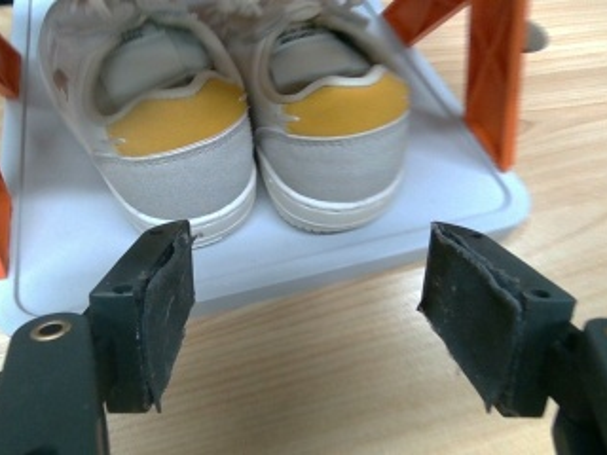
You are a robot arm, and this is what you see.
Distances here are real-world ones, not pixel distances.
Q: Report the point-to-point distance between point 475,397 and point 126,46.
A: About 19 cm
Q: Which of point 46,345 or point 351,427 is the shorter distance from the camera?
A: Point 46,345
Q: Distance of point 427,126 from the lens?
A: About 23 cm
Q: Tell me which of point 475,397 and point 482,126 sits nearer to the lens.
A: Point 475,397
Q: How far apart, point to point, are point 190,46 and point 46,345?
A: About 13 cm
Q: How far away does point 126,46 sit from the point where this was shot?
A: About 15 cm
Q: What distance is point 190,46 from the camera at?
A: About 16 cm
